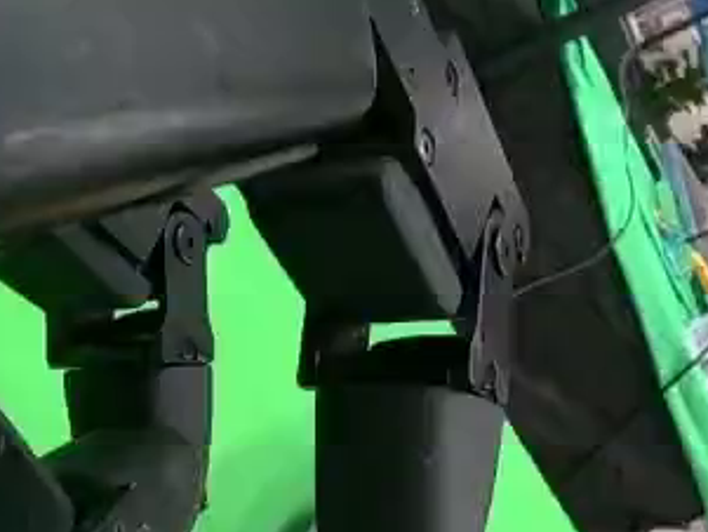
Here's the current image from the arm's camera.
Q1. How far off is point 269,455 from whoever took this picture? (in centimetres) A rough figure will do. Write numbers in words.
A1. Thirty-three centimetres.

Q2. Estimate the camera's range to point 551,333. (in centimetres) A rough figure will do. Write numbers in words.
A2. One hundred three centimetres.

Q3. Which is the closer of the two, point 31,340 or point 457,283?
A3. Point 457,283.

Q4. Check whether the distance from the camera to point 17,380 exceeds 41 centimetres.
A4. No.

